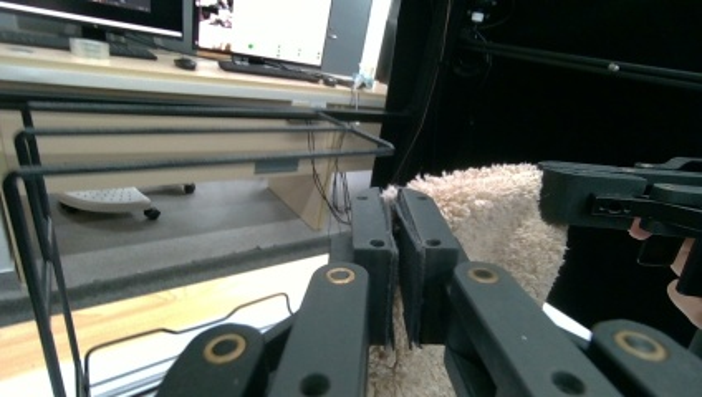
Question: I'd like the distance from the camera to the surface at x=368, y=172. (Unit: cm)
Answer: 196.4

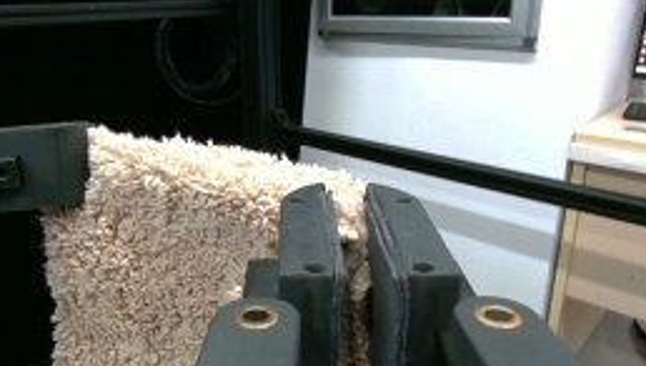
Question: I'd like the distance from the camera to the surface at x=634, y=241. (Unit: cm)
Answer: 124.5

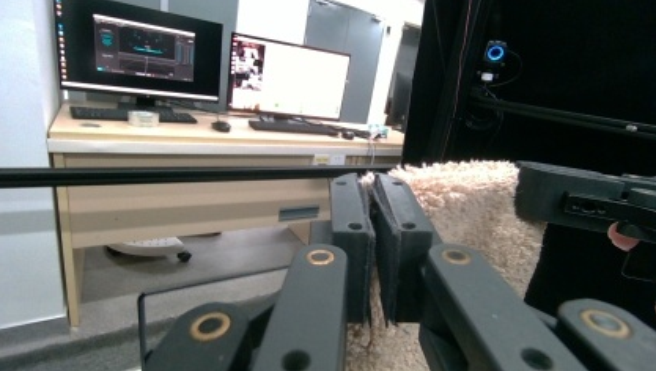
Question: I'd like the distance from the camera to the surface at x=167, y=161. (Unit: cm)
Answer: 120.7

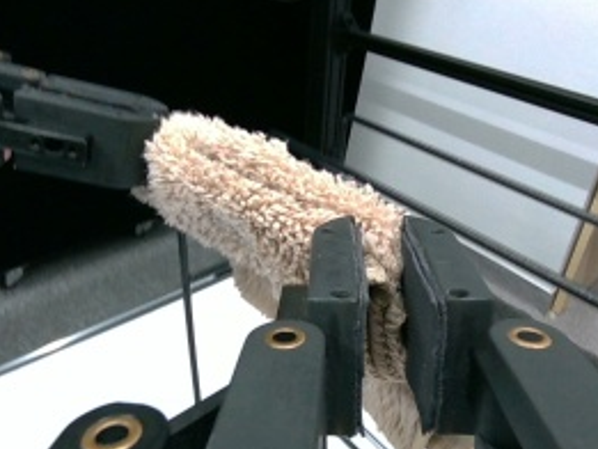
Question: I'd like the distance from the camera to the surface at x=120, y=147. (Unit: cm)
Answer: 15.9

